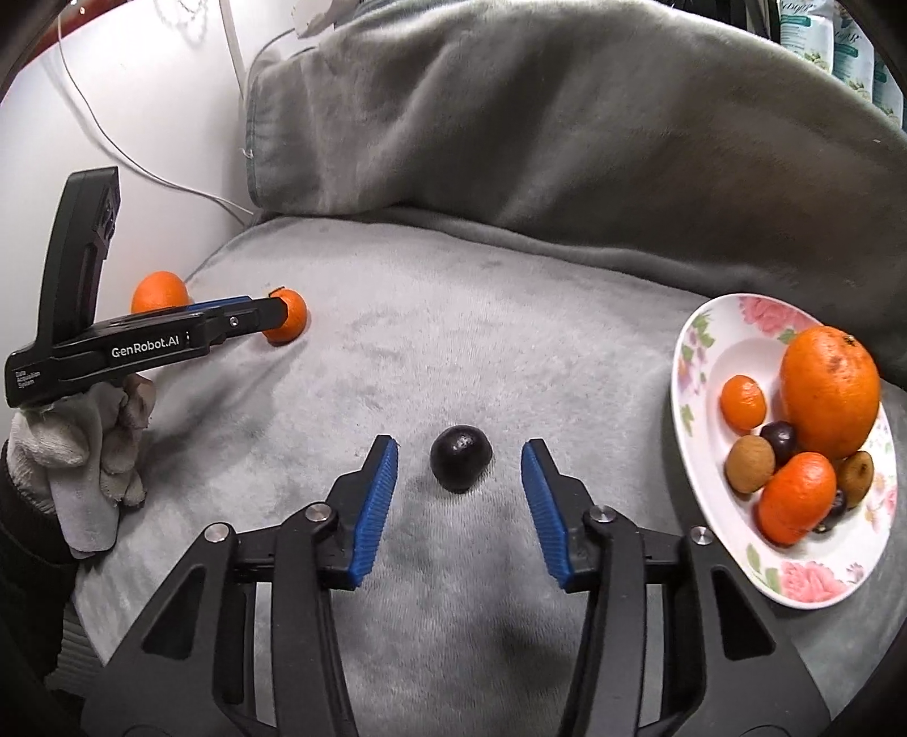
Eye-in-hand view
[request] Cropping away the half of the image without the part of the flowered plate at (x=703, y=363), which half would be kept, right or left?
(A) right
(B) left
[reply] (A) right
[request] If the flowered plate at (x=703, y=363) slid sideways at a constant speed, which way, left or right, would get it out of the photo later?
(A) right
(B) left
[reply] (B) left
